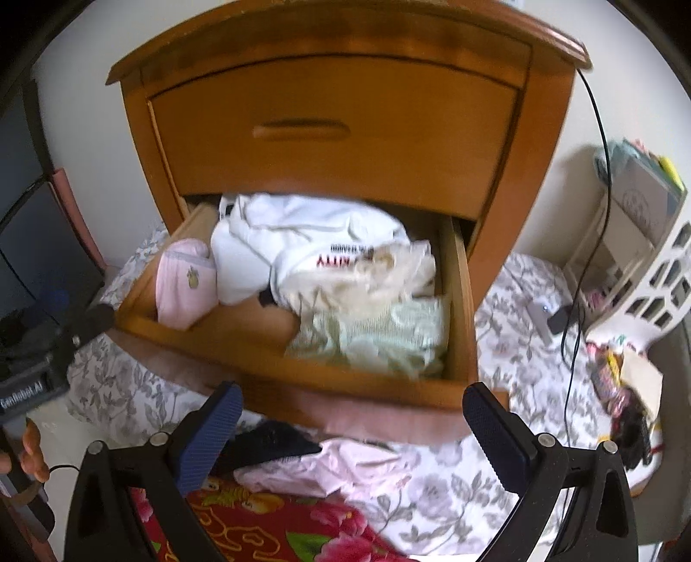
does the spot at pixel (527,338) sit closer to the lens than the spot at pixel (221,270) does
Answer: No
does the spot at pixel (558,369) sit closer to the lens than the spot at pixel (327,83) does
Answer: No
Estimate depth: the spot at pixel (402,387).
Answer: 0.146 meters
